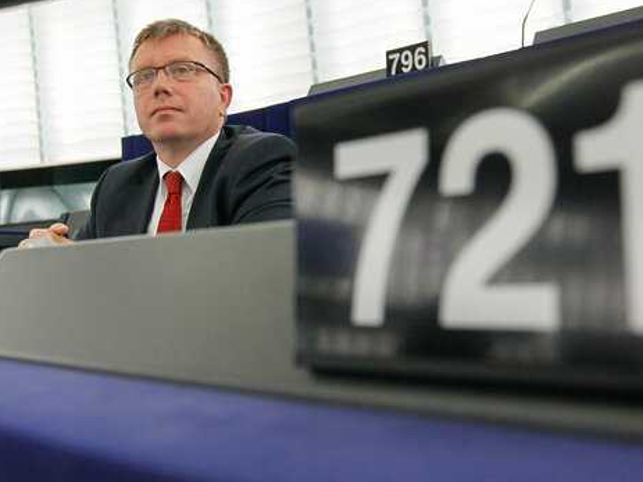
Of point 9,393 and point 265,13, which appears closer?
point 9,393

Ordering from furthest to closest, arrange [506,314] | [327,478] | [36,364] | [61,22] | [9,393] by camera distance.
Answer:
[61,22], [36,364], [9,393], [506,314], [327,478]

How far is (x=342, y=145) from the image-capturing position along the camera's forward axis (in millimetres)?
313

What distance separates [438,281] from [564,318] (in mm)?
51

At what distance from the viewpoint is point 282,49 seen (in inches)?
202

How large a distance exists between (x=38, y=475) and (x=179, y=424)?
2.4 inches

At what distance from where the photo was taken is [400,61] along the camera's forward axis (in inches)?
126

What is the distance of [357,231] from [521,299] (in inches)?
3.1

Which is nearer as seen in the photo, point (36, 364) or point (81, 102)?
point (36, 364)

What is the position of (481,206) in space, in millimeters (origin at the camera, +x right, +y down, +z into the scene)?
(64, -14, 268)

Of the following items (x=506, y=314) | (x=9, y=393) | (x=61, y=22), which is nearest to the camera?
(x=506, y=314)

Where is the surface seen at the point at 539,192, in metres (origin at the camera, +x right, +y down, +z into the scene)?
(0.08, -0.02, 0.25)

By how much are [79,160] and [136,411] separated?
19.4ft

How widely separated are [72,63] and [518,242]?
6.27m

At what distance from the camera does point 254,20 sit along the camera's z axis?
523 cm

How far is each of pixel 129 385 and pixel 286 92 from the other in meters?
4.98

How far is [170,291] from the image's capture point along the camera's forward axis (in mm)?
391

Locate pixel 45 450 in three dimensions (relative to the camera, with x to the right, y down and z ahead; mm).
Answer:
(-114, 87, 261)

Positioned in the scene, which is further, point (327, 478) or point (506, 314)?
point (506, 314)

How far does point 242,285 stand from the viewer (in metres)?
0.36

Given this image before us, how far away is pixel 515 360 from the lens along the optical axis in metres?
0.25

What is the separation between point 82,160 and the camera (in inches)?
226

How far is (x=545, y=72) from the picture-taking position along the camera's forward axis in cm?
25
